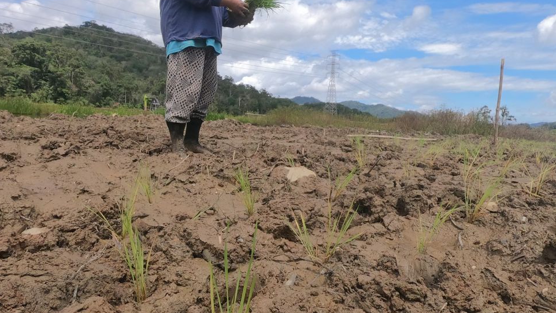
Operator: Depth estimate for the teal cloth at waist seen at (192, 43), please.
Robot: 2.59 metres
